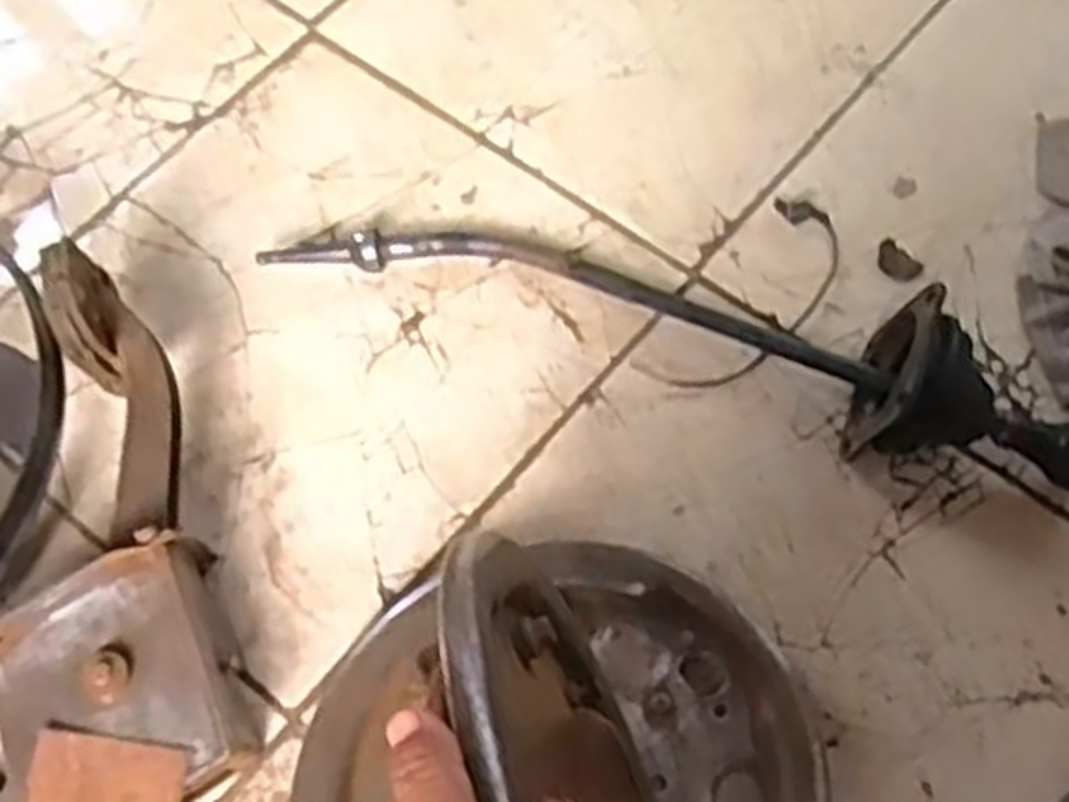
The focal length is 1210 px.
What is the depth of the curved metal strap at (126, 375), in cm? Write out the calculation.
Edges: (64, 238), (145, 531)
Physical size ≈ 19.4 cm
Size in the image = √((145 − 64)² + (531 − 238)²) = 304 px
Distance from the camera = focal length × physical size / size in the image = 1210 × 19.4 / 304 = 77.2 cm
